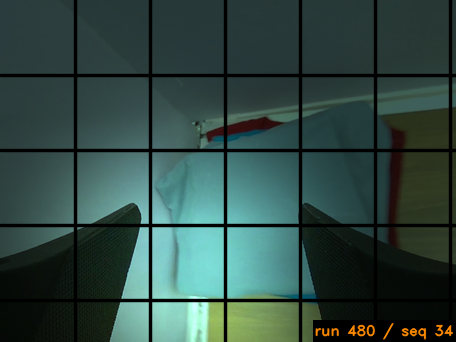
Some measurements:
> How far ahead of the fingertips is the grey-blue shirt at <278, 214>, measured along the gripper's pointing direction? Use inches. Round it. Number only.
4
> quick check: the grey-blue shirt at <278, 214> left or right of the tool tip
right
